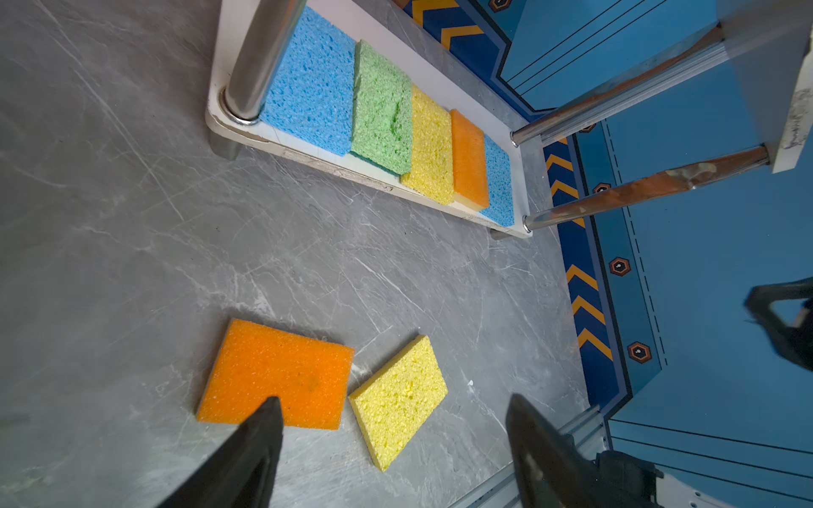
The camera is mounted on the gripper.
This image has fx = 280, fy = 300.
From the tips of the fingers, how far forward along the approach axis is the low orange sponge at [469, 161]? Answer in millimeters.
Something like 326 mm.
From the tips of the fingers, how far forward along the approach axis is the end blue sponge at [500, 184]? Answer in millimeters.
Something like 365 mm.
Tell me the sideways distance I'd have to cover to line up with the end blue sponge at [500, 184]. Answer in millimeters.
From here, 164 mm to the right.
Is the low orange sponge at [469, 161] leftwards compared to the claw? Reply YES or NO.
NO
